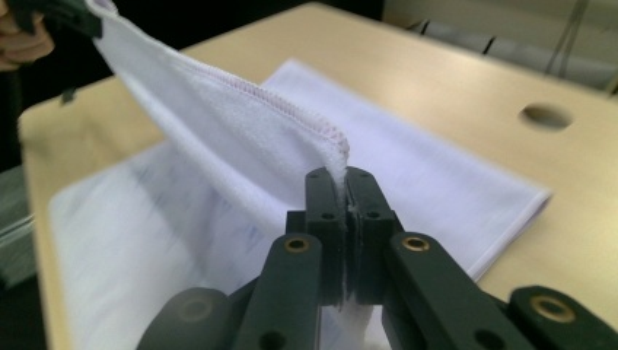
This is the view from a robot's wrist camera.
Prompt: Point column 471, row 263 closer than point column 41, row 156?
A. Yes
B. No
Response: A

Prompt: What distance separates point column 306, row 60 from point column 114, row 270?
A. 410mm
B. 262mm
Response: A

Prompt: How far is point column 306, row 60 from me, looking through this camera?
A. 822mm
B. 532mm
Response: B

Prompt: Could you estimate how far point column 570, row 43 is from the camera?
A. 564mm
B. 266mm
C. 1196mm
D. 2537mm
Response: C

Prompt: Could you estimate how much farther point column 376, row 137 is from the camera than point column 376, row 232?
A. 187mm
B. 117mm
C. 73mm
D. 300mm
Response: D

Prompt: Guess how far point column 114, row 270 is from the lens.
A. 194mm
B. 287mm
C. 632mm
D. 426mm
Response: B

